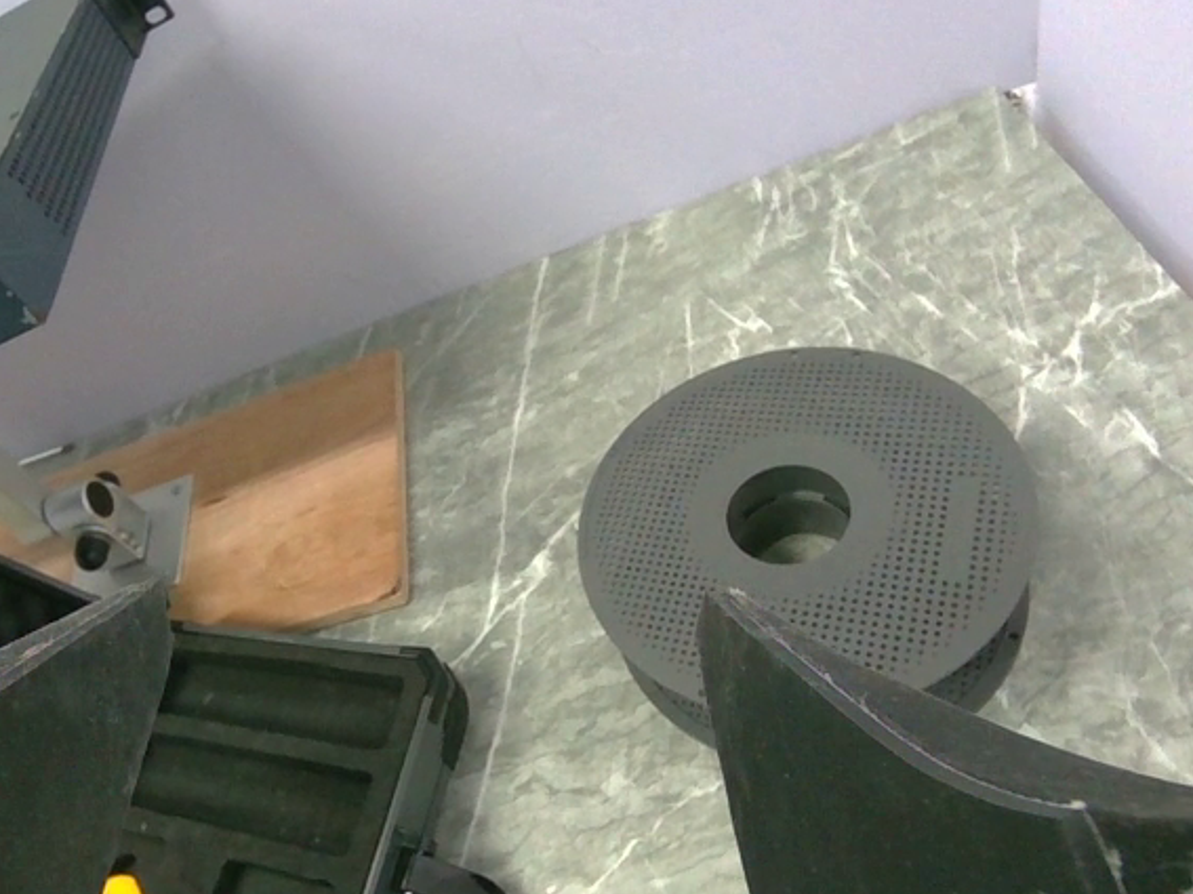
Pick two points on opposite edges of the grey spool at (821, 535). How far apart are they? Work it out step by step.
True size ≈ 19.4 cm
Opposite edges: (582, 566), (1035, 509)
Size in pixels = √((1035 − 582)² + (566 − 509)²) = 457 px
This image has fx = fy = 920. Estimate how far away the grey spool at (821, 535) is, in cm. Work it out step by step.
Depth = focal length × true size ÷ size in pixels = 920 × 19.4 ÷ 457 = 39.1 cm
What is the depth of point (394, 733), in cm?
44.9
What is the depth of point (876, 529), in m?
0.397
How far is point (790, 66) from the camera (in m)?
0.596
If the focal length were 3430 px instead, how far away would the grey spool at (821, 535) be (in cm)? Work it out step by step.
Depth = focal length × true size ÷ size in pixels = 3430 × 19.4 ÷ 457 = 145.6 cm
